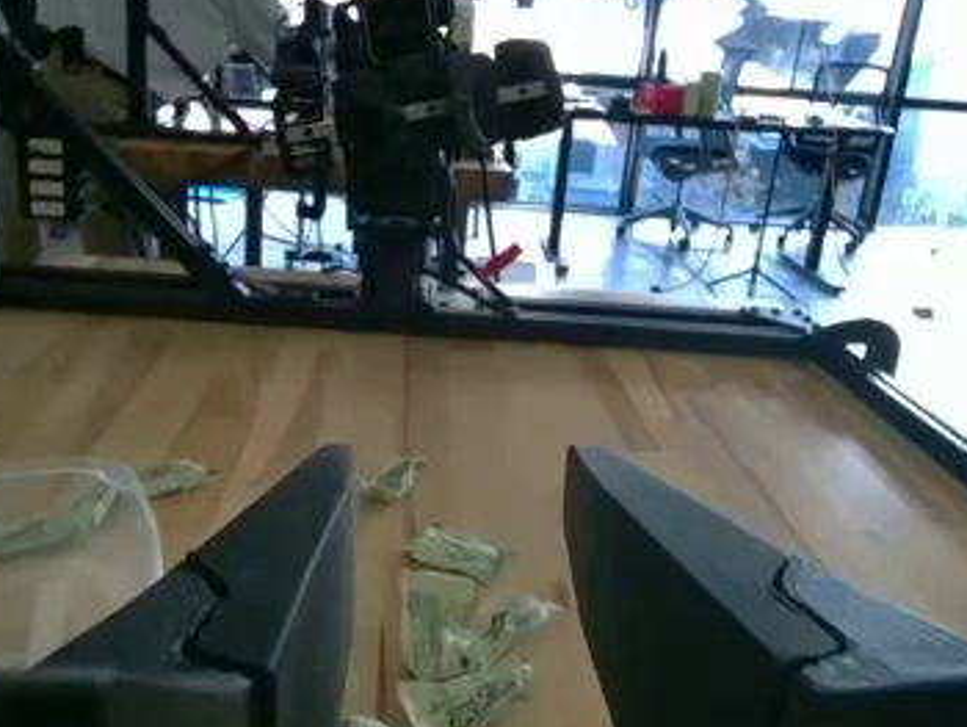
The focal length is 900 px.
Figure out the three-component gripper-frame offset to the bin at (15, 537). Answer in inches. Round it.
7 in left, 7 in down, 11 in forward
